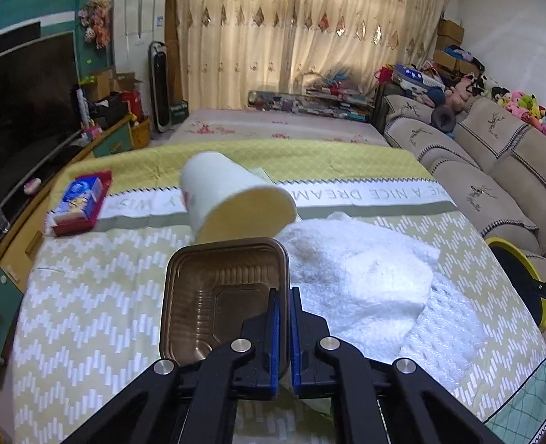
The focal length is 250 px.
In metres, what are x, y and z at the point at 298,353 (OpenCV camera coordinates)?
(0.007, 0.039, 0.066)

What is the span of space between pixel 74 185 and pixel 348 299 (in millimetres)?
350

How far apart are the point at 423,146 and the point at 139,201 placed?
5.408ft

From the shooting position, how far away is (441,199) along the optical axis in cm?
31.7

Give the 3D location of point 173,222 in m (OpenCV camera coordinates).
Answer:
(-0.108, -0.001, 0.252)

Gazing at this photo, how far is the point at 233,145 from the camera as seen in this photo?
13.33 inches

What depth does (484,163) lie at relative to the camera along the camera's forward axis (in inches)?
49.54

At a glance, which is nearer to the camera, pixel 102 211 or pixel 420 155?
pixel 102 211

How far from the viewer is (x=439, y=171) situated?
1.161 metres

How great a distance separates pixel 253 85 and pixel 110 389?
9.237 ft

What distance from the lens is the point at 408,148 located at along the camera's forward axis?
149.7cm

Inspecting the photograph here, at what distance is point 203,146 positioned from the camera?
1.096 ft

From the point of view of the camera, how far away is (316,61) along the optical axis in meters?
2.244

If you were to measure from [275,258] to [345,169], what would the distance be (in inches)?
10.19

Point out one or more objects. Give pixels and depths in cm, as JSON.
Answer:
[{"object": "yellow zigzag cloth", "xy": [95, 294], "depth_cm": 17.6}]

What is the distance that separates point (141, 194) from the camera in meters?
0.282

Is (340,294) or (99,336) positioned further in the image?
(99,336)
